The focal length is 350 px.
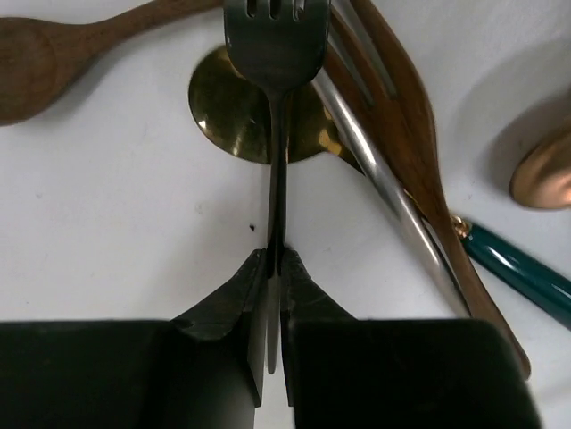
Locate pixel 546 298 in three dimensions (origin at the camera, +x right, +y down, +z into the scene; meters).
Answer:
(0.099, 0.031, 0.133)

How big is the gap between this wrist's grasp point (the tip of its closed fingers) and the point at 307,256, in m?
0.014

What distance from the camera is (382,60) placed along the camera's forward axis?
0.100m

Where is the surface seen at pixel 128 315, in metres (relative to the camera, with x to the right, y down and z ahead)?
(-0.089, 0.054, 0.195)

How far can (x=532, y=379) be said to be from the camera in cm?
16.9

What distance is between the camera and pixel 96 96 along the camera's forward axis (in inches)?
4.90

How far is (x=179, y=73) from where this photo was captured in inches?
4.52

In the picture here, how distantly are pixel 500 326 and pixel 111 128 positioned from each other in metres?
0.175

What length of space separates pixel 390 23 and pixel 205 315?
92 millimetres

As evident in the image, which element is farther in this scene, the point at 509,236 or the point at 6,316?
the point at 6,316

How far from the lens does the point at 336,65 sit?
0.102 m

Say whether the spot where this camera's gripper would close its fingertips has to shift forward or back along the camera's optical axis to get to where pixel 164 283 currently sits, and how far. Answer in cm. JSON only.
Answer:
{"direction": "forward", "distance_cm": 2.5}

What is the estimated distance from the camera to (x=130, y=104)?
12.4 centimetres

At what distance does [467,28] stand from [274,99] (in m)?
0.057

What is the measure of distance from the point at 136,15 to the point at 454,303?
0.154 meters

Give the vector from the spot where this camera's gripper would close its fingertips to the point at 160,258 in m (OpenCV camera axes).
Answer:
(-0.055, 0.002, 0.015)

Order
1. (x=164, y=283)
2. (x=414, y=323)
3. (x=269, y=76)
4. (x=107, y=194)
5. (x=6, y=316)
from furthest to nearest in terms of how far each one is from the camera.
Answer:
(x=6, y=316)
(x=164, y=283)
(x=107, y=194)
(x=269, y=76)
(x=414, y=323)

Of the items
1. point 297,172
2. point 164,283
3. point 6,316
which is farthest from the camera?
point 6,316

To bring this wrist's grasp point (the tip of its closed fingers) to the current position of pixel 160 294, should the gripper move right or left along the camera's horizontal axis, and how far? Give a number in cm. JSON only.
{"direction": "left", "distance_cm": 6.0}

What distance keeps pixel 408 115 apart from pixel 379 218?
0.041 m

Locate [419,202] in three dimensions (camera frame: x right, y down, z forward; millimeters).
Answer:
(46, -6, 121)

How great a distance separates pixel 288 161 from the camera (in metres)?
0.122

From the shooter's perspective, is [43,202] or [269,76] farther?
[43,202]

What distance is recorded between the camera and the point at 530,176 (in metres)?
0.096

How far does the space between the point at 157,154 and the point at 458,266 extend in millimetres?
122

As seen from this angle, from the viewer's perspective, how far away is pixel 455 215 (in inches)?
4.91

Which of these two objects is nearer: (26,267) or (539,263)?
(539,263)
